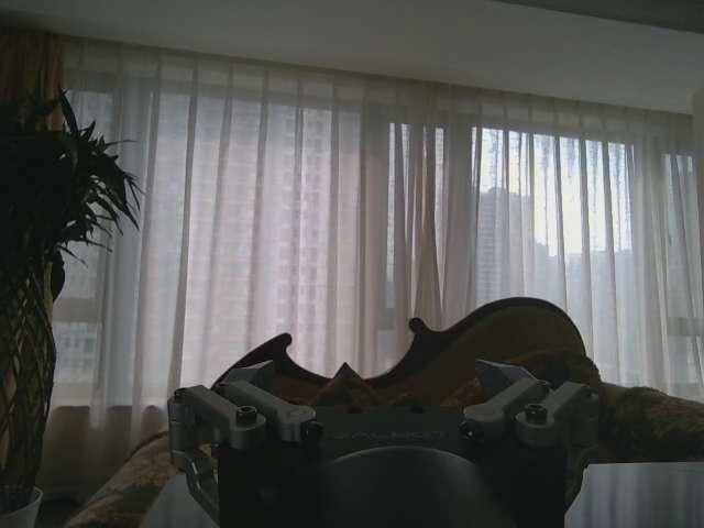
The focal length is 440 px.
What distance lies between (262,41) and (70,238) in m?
1.254

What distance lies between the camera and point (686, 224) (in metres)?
2.815

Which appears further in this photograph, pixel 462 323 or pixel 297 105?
pixel 297 105

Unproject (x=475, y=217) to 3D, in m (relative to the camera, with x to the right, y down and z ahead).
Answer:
(0.732, -0.307, 2.578)

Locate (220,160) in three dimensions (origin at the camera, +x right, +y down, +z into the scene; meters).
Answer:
(-0.714, -0.585, 2.323)

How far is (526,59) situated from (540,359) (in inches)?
57.27

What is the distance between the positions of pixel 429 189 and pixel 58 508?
2506mm

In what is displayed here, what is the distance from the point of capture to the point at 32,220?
1.444m

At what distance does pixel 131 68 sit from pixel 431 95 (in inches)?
66.25

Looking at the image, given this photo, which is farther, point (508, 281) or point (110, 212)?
point (508, 281)

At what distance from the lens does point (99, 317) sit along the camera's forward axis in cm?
217.5

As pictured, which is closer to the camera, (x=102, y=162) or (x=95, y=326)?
(x=102, y=162)

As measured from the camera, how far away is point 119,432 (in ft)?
7.004

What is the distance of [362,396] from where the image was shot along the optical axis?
1.452 meters

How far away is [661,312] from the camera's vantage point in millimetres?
2720

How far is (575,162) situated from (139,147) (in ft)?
8.462

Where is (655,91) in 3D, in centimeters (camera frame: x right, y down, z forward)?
(166.5, -97.4, 235.6)

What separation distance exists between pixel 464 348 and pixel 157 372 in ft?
4.972

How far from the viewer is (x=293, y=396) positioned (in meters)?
1.582

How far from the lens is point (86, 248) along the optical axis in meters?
2.168

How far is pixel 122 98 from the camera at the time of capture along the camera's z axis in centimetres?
226.8

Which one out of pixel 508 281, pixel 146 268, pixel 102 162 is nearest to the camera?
pixel 102 162

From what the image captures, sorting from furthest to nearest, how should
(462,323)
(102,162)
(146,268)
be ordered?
1. (146,268)
2. (462,323)
3. (102,162)
